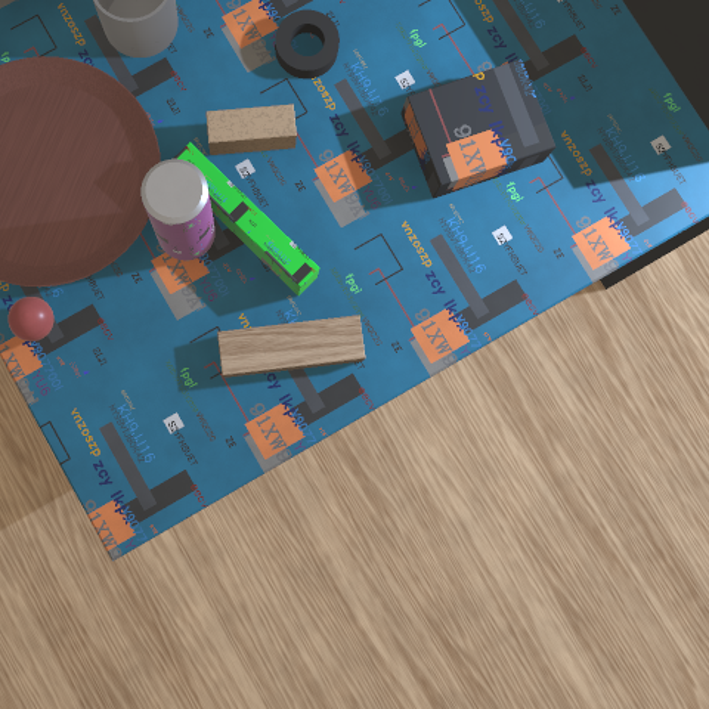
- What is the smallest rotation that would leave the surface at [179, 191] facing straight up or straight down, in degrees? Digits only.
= 0
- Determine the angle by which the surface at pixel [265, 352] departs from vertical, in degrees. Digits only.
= 90
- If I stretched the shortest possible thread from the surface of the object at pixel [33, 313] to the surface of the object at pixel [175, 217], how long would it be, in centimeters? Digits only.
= 11.3
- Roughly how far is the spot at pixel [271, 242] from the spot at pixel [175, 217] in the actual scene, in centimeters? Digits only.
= 11.9
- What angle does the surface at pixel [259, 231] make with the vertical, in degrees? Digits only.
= 89
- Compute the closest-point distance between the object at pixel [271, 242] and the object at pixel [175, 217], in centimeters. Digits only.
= 0.4
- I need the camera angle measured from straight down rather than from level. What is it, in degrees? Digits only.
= 9
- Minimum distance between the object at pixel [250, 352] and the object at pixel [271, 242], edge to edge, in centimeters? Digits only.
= 2.7
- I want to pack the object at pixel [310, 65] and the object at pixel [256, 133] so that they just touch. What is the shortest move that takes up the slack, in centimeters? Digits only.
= 3.9
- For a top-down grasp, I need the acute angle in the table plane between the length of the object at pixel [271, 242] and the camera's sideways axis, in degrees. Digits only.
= 44
